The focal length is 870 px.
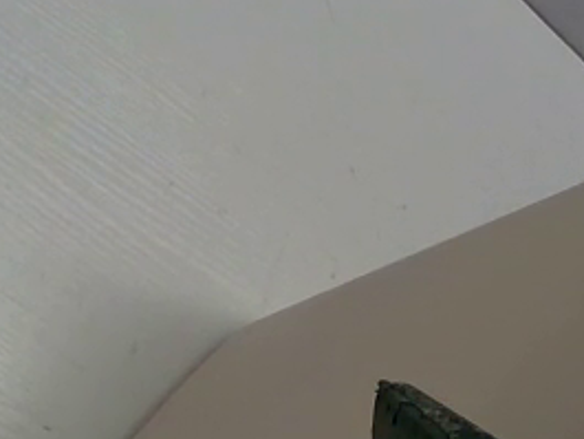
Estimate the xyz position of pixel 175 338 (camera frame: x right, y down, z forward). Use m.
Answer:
(-0.052, 0.052, 0.377)

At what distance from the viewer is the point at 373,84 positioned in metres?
0.496

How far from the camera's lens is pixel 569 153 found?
1.918ft

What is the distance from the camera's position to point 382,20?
1.688 ft

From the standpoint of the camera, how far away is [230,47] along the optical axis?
0.443m

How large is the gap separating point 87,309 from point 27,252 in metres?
0.035

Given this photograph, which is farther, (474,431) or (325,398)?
(325,398)

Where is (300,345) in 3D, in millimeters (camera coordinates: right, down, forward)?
(3, 43, 299)

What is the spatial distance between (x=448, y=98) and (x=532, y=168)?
0.073 meters

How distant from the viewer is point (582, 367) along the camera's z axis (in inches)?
6.69

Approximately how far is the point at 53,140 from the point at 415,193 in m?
0.210

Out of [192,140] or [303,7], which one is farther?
[303,7]

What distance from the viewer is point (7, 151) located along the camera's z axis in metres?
0.355

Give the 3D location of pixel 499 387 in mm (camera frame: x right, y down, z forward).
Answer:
(43, 35, 186)

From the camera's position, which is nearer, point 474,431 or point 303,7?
point 474,431

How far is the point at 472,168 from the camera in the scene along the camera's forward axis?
526mm

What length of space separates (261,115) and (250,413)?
0.648 feet

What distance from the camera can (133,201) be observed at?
38.4 cm

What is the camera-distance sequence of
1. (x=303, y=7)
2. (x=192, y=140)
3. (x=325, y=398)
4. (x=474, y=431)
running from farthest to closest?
1. (x=303, y=7)
2. (x=192, y=140)
3. (x=325, y=398)
4. (x=474, y=431)

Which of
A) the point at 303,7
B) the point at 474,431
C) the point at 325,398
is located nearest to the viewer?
the point at 474,431

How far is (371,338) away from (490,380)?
0.233 feet

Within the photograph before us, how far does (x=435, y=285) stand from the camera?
0.256 meters

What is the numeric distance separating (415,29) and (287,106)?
0.116 meters
